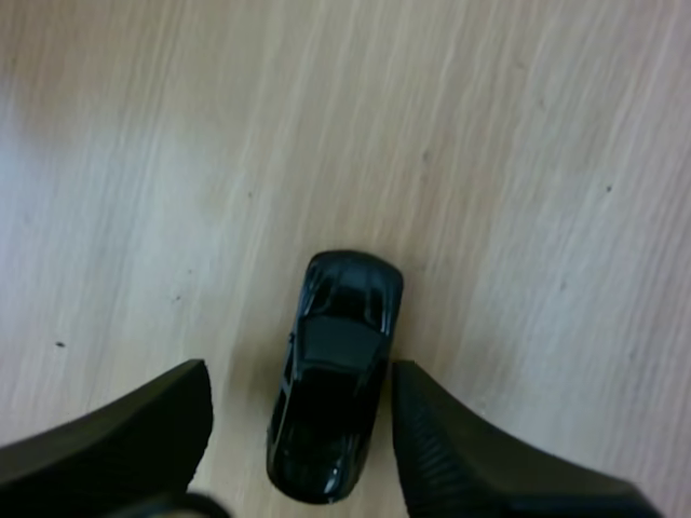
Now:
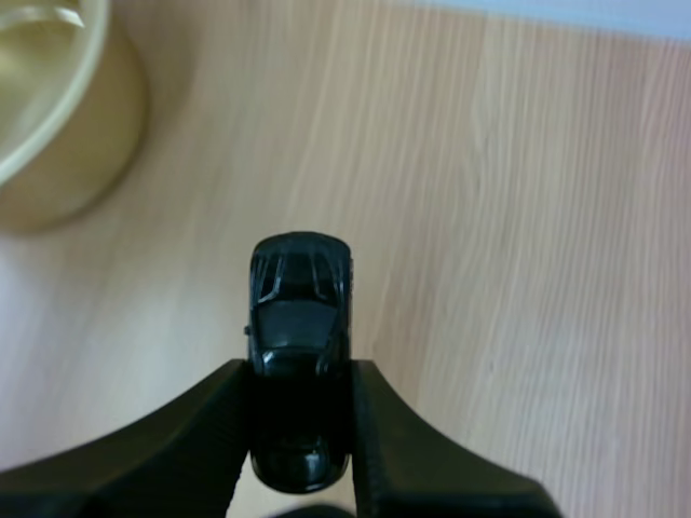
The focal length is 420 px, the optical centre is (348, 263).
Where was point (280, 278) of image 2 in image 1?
moved
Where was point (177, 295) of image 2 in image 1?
[122, 78]
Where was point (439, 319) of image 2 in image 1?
[532, 114]
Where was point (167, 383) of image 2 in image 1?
[117, 210]
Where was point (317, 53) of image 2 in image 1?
out of view
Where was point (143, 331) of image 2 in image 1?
[76, 135]
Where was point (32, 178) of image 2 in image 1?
out of view
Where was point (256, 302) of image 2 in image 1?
on the gripper
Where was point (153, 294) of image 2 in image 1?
[87, 77]
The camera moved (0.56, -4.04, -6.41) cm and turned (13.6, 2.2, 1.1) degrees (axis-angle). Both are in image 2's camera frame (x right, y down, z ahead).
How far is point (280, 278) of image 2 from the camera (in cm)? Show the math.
In image 1: it moved, so can't triangulate
Depth: about 10.9 cm
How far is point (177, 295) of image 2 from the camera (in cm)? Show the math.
In image 1: (122, 78)
Lens distortion: small
Corrected for the turn = (122, 78) rotated by (-13.6, -2.2, -1.1) degrees = (115, 189)
Parallax in y = 189 - 295 = -106 px
Pixels from centre = 189 - 263 = -74 px
Depth = (focal length * move down - pixels from centre * move ahead) / parallax = (420 * (-4.04) - (-74) * (-6.41)) / (-106) = (-1696.8 - 474.34) / (-106) = -2171.14 / (-106) = 20.5 cm
